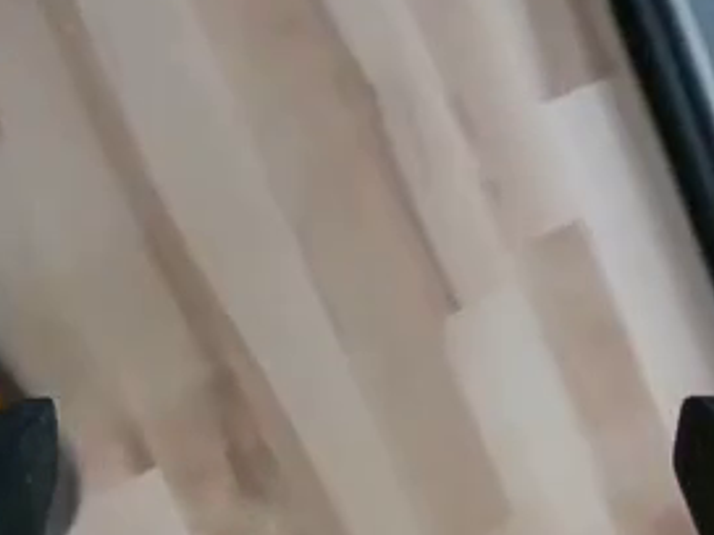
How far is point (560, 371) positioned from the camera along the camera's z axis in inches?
15.64

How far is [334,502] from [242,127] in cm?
16.2

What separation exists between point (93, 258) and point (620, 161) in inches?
9.65

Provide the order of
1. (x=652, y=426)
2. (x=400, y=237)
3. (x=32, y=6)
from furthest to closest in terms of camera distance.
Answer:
(x=652, y=426), (x=400, y=237), (x=32, y=6)

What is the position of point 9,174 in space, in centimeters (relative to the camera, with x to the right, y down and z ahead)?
(-13.4, -3.6, 32.3)

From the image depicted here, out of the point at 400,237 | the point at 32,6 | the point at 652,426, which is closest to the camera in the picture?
the point at 32,6

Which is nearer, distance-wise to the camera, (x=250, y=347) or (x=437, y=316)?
(x=250, y=347)

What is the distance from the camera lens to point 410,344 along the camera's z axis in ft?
1.228

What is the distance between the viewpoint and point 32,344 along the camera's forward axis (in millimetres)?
323

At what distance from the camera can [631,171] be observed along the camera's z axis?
1.353 ft

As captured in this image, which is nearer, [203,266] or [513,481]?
[203,266]

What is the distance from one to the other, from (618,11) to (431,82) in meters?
0.101

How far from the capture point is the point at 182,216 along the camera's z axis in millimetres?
344

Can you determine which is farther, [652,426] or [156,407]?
[652,426]

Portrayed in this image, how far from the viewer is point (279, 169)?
358 millimetres

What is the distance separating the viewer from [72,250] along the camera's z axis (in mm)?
329

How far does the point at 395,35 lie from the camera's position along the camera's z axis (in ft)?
1.239

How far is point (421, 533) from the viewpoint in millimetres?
372

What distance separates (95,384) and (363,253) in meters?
0.124

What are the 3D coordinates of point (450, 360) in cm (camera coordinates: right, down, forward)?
(4.1, 4.1, 38.0)

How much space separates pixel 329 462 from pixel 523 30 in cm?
21.3

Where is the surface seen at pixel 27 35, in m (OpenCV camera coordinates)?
(-0.128, -0.090, 0.328)

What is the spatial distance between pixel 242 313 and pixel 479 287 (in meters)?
0.108
